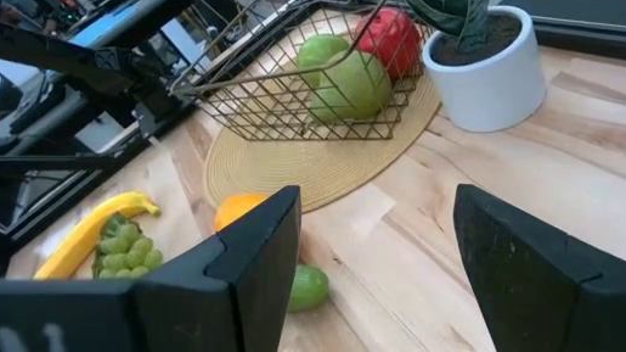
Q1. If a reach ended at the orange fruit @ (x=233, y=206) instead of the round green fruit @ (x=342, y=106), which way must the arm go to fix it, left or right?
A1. Right

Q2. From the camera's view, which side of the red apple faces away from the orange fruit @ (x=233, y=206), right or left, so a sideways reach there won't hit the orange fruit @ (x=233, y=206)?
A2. Right

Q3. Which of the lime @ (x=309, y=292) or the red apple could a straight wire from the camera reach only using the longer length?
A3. The red apple

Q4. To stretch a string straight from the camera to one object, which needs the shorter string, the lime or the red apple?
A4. The lime

